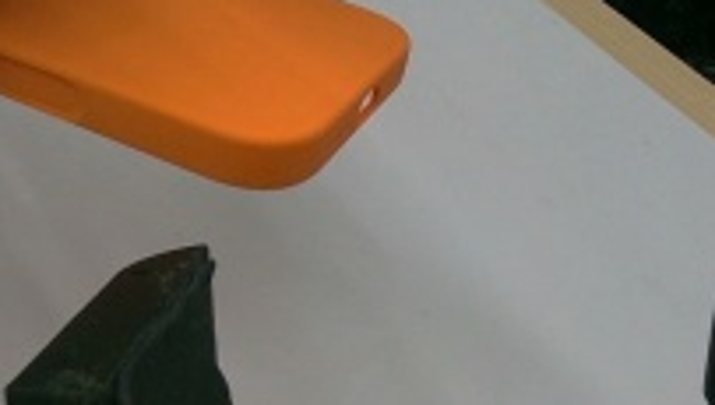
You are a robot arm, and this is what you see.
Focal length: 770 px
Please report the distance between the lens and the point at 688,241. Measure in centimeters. Around 34.3 cm
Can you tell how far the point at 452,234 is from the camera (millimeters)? Around 309 mm
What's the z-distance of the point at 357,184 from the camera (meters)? Around 0.317 m
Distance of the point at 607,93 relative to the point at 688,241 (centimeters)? Around 11.5 cm
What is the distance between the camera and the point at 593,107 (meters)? Around 0.409 m
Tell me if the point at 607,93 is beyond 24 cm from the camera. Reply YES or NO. YES
